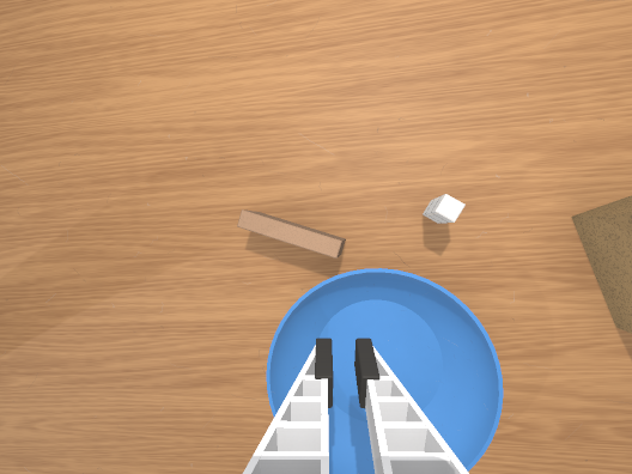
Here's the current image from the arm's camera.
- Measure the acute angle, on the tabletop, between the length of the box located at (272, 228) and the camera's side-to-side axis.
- approximately 17 deg
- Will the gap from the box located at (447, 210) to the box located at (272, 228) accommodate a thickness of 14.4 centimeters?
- no
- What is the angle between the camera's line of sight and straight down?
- approximately 10 deg
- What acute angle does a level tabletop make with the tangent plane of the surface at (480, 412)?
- approximately 61 deg
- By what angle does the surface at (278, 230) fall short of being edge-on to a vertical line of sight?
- approximately 90 deg
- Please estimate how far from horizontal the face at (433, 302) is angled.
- approximately 49 deg
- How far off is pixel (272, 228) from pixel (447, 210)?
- approximately 13.0 centimeters
